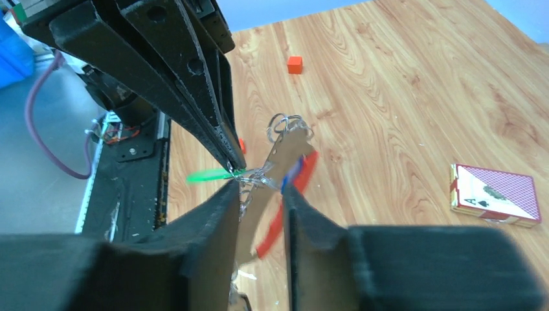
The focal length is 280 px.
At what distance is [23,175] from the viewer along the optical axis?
50.9 cm

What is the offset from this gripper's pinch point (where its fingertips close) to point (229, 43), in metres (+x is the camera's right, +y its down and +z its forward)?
(-0.023, -0.092, 0.038)

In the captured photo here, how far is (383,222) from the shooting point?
37.4 centimetres

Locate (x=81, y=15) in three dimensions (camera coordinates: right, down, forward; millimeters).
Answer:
(-72, -53, 104)

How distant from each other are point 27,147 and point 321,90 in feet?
1.943

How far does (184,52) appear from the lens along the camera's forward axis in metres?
0.129

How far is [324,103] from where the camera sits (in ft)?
1.658

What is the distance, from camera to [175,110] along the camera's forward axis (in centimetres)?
15.3

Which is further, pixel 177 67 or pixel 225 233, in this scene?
pixel 177 67

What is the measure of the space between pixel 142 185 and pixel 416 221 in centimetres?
42.1

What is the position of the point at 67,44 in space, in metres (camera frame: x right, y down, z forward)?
(-0.079, -0.042, 0.106)

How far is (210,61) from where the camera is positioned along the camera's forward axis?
17.4 centimetres

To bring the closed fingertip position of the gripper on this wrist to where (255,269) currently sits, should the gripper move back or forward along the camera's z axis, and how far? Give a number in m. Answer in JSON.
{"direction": "forward", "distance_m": 0.214}

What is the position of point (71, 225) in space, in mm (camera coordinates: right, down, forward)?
(-318, 113, 437)

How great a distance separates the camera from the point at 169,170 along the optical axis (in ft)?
1.553

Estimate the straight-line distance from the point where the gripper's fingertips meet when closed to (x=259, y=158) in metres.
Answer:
0.311

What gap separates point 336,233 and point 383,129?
1.365 ft

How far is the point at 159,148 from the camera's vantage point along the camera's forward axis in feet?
1.638

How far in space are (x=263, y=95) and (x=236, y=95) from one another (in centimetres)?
5.5

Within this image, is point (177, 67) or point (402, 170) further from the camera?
point (402, 170)

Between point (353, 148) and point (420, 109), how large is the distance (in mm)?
141

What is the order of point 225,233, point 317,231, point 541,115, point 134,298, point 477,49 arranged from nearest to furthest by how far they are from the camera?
point 134,298
point 317,231
point 225,233
point 541,115
point 477,49

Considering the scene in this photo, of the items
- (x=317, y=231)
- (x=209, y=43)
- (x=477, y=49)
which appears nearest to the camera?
(x=317, y=231)

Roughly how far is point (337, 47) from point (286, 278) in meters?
0.468

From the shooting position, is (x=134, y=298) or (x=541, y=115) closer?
(x=134, y=298)

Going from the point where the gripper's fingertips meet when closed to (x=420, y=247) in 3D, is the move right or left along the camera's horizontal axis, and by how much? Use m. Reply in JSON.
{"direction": "right", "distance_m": 0.023}

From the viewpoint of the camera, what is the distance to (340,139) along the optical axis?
0.458 meters
